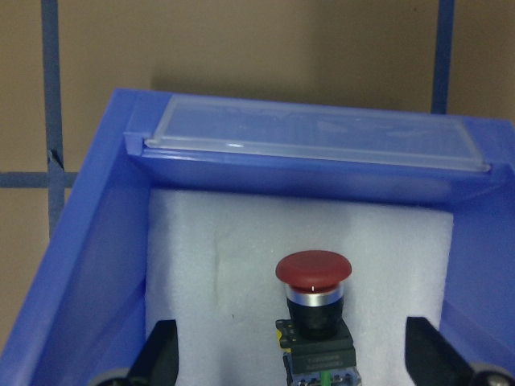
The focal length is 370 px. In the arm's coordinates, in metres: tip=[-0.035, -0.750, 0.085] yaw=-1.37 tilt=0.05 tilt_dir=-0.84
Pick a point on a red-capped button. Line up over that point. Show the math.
Red-capped button: pixel (311, 271)
Going straight down, the gripper lands at: (278, 287)
Gap right in the picture ≈ 0.014 m
Gap up in the picture ≈ 0.019 m
Picture right, in the arm's axes = (cos(yaw), sin(yaw)) = (cos(-1.37), sin(-1.37)) = (0.199, -0.980)
Picture up, in the arm's axes = (-sin(yaw), cos(yaw)) = (0.980, 0.199)
Move = gap right × picture right + gap up × picture up = 0.014 × (0.199, -0.980) + 0.019 × (0.980, 0.199) = (0.021, -0.010) m
Target = tip + move = (-0.035, -0.750) + (0.021, -0.010) = (-0.014, -0.760) m
Distance to move = √(0.021² + (-0.010)²) = 0.023 m
Lined up to begin with (within 0.02 m)? 0.023 ≥ 0.02, so no
